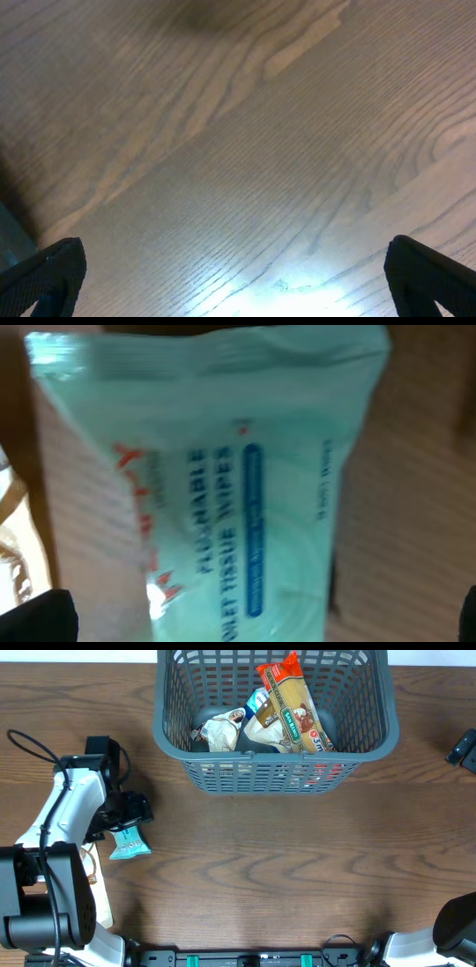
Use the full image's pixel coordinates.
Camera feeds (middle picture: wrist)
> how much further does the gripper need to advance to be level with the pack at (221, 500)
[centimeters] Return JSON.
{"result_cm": 0.8}
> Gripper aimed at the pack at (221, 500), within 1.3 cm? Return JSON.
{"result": false}
